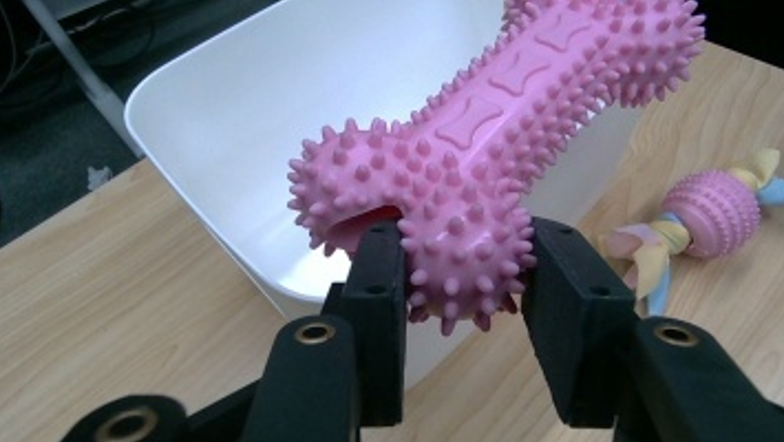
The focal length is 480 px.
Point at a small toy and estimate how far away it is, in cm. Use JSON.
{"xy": [703, 226], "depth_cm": 29.4}
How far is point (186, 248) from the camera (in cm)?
35.7
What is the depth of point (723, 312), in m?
0.307
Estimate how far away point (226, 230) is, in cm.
31.1
